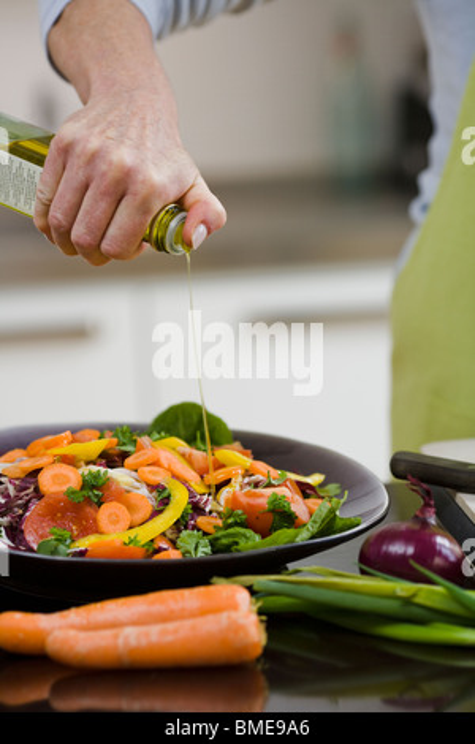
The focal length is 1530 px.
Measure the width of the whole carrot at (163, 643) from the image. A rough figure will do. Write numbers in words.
one inch
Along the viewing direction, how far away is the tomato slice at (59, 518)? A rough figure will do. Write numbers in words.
forty-three inches
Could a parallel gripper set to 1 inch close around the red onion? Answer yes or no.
no
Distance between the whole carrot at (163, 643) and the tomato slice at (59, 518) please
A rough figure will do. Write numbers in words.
seven inches
